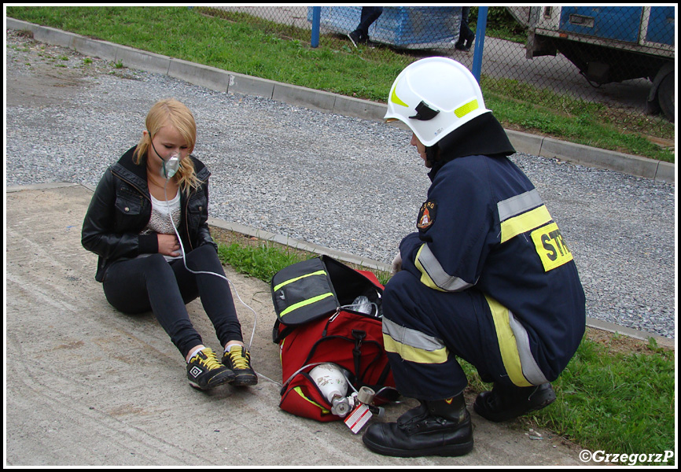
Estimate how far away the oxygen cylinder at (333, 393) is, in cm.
266.4
